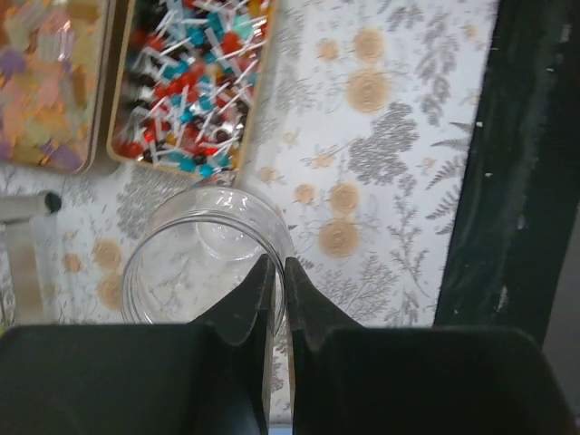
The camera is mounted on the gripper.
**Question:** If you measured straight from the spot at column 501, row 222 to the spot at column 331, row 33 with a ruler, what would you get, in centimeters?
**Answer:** 25.4 centimeters

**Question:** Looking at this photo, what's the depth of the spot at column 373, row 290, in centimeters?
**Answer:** 37.0 centimeters

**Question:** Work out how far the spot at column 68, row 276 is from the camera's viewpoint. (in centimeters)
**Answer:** 36.8 centimeters

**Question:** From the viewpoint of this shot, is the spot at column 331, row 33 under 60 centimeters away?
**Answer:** Yes

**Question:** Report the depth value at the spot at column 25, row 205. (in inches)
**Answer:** 12.5 inches

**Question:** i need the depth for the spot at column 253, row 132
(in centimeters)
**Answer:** 34.8 centimeters

